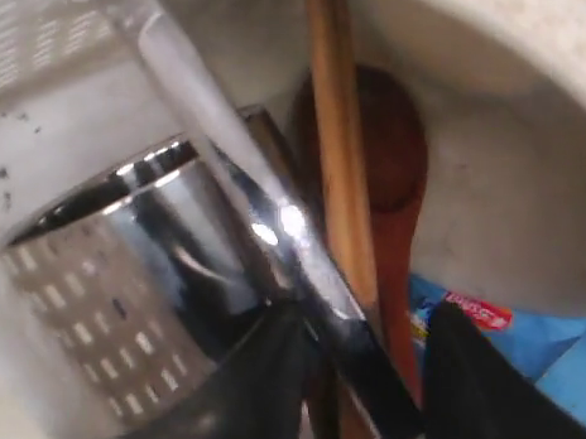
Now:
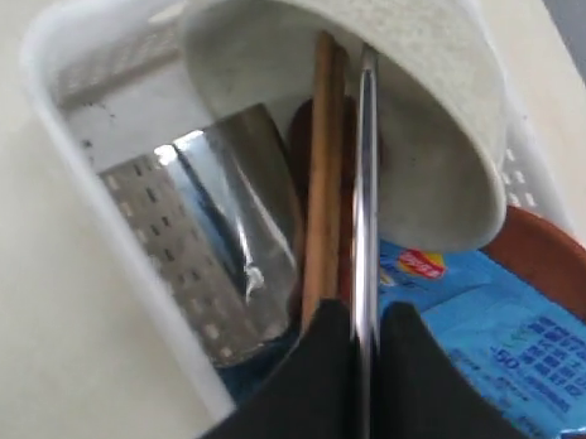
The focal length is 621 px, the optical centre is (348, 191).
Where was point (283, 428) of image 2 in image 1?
on the gripper
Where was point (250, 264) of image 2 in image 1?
moved
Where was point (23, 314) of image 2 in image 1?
out of view
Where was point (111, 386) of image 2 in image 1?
out of view
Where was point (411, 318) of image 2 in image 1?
on the gripper
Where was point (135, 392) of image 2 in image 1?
out of view
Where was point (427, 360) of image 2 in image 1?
on the gripper
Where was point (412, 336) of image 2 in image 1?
on the gripper
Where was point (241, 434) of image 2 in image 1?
on the gripper
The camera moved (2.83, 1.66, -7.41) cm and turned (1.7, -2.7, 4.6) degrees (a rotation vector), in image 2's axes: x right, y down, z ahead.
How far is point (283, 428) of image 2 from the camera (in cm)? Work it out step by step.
Match in image 1: it moves with the camera, so can't triangulate
Depth by eye ≈ 7.5 cm
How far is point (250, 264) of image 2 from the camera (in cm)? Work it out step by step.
Match in image 1: it moved, so can't triangulate
Depth by eye ≈ 20.7 cm
